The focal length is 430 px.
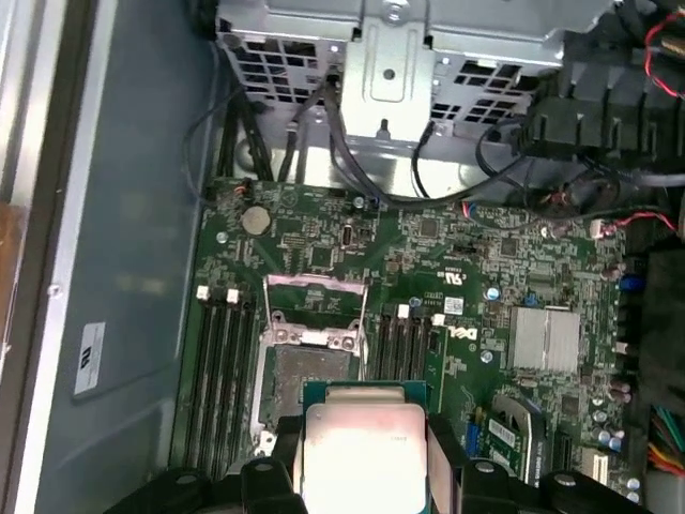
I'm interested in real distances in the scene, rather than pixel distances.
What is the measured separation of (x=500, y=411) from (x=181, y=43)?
11.49 inches

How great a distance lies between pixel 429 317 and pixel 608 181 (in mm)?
157

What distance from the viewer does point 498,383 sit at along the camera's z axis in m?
0.295

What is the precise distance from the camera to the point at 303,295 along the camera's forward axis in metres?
0.300

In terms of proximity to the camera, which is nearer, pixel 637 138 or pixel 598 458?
pixel 637 138

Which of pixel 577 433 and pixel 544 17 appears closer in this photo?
pixel 544 17

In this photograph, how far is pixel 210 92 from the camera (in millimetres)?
299

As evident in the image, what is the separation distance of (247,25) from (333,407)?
20.6cm

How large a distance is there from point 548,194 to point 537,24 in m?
0.117

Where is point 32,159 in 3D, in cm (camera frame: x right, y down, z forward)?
(-24.1, -8.0, 32.9)

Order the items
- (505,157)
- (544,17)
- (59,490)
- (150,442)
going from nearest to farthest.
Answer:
(59,490)
(544,17)
(150,442)
(505,157)

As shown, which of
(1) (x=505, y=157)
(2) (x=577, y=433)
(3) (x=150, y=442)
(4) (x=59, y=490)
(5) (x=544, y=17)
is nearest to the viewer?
(4) (x=59, y=490)

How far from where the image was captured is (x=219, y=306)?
0.961 ft

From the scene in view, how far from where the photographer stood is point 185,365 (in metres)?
0.294

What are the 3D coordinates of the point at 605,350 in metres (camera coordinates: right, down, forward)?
(0.186, 0.063, 0.296)

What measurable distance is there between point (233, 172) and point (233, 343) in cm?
12.8

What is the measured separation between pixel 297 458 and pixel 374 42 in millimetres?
209

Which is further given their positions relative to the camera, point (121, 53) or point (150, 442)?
point (150, 442)

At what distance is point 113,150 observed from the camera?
0.625 ft

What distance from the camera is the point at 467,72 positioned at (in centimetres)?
25.0

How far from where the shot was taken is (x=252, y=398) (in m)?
0.293

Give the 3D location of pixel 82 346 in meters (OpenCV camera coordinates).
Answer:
(-0.111, 0.037, 0.182)

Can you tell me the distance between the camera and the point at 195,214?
297mm
